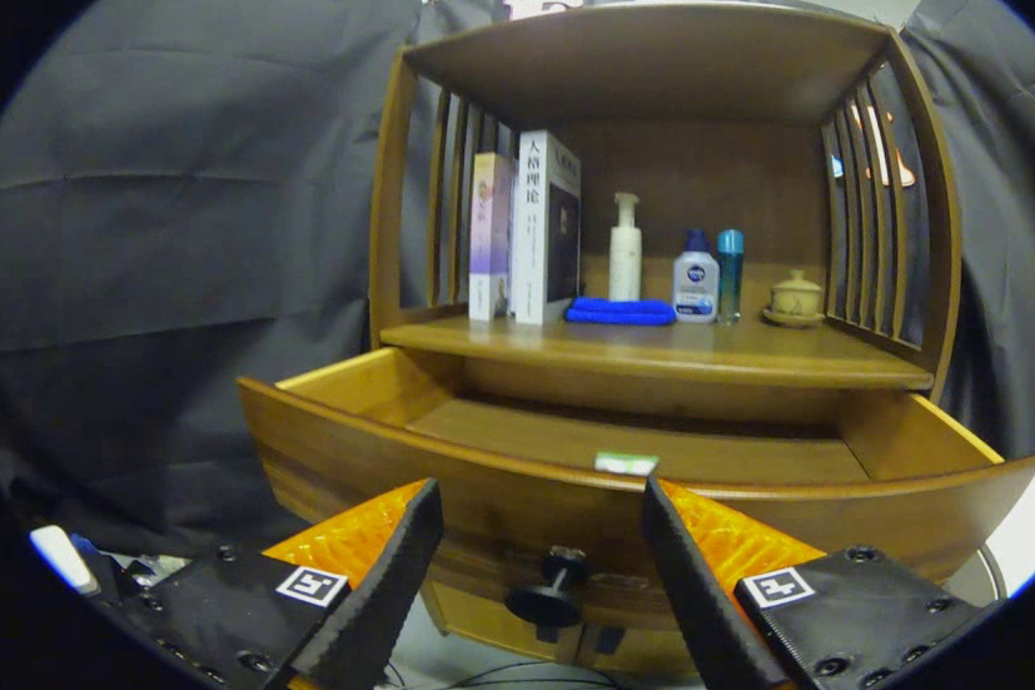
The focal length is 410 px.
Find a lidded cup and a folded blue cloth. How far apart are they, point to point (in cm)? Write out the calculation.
Lidded cup: at (796, 299), depth ≈ 46.6 cm
Folded blue cloth: at (620, 312), depth ≈ 49.9 cm
Difference in the image plane ≈ 23.4 cm
Depth difference = 49.9 − 46.6 = 3.3 cm
Distance = √(difference in the image plane² + depth difference²) = √(23.4² + 3.3²) = 23.6 cm
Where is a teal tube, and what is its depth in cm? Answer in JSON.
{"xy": [730, 274], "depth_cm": 51.0}
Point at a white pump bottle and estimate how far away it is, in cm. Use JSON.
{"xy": [626, 248], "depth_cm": 54.9}
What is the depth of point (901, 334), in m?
0.306
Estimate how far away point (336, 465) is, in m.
0.214
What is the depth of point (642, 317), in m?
0.490
